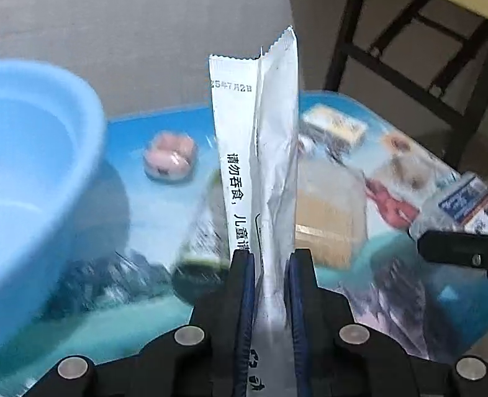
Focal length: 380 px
How far do you reckon the spot at pixel x=174, y=9 is from the white snack sachet at x=258, y=145 in inches? Reply in plain English.
The spot at pixel x=174, y=9 and the white snack sachet at x=258, y=145 are 28.3 inches apart.
Estimate the distance that separates the spot at pixel x=310, y=77 and the spot at pixel x=52, y=95. Use inches. Reply in plain English.
In the real scene, the spot at pixel x=310, y=77 and the spot at pixel x=52, y=95 are separated by 34.5 inches, point to point.
Now find how far the spot at pixel x=257, y=283 is from the spot at pixel x=110, y=76. Use inches. Reply in plain English.
The real-world distance between the spot at pixel x=110, y=76 and the spot at pixel x=257, y=283 is approximately 30.2 inches.
whether the white snack sachet at x=258, y=145 is farther from the viewer than the spot at pixel x=111, y=116
Reply YES or NO.
NO
Am I right that the spot at pixel x=160, y=220 is closer to the camera than the spot at pixel x=310, y=77, or not? Reply YES or NO.
YES
